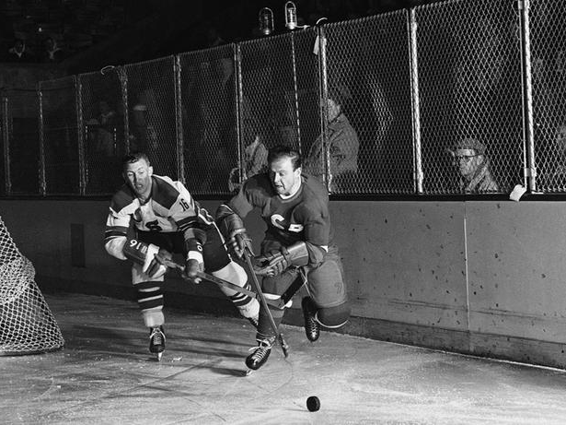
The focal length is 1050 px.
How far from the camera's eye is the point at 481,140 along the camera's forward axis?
7681mm

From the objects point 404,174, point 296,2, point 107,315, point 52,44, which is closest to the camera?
point 404,174

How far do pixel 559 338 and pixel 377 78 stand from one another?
2.67m

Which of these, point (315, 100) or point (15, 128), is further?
point (15, 128)

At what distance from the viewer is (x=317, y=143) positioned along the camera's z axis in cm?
905

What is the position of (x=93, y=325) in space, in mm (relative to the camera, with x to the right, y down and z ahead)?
(-1806, 1078, 9985)

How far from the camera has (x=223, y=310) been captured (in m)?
10.2

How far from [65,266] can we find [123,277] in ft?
4.78

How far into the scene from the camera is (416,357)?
302 inches

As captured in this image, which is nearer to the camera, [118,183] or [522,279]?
[522,279]

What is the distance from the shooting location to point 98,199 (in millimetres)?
12151

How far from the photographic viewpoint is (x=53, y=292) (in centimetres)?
1278

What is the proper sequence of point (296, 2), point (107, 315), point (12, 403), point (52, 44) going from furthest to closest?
point (52, 44) → point (296, 2) → point (107, 315) → point (12, 403)

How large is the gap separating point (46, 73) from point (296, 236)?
12726 millimetres

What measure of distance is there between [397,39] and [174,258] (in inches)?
143

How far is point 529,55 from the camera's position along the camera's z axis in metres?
7.24

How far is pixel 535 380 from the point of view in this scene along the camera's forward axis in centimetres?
675

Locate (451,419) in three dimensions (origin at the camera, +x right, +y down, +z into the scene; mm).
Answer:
(943, 1154, 5859)

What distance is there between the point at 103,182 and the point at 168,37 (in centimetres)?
732

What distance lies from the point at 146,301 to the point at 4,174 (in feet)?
22.5

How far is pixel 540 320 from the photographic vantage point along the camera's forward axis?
7105mm

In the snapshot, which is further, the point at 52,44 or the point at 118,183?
the point at 52,44

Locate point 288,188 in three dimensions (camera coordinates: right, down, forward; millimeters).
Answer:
(38, -164, 7195)
